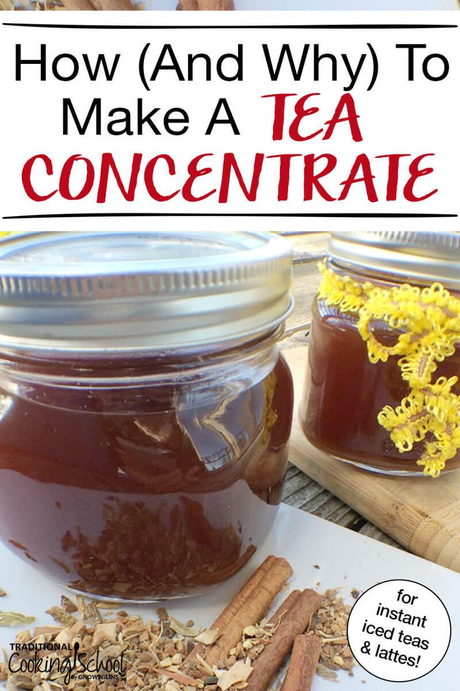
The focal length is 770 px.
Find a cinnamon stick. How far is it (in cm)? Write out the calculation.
Pixel: (250, 610)
Opposite edges: (209, 664), (287, 563)
Apparent size = √((287 − 209)² + (664 − 563)²) = 128 px
Physical size ≈ 4.2 cm
Distance from the camera = focal length × physical size ÷ apparent size = 770 × 4.2 ÷ 128 = 25.3 cm
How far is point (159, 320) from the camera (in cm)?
22.3
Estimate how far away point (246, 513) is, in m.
0.251
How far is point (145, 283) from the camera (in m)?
0.219
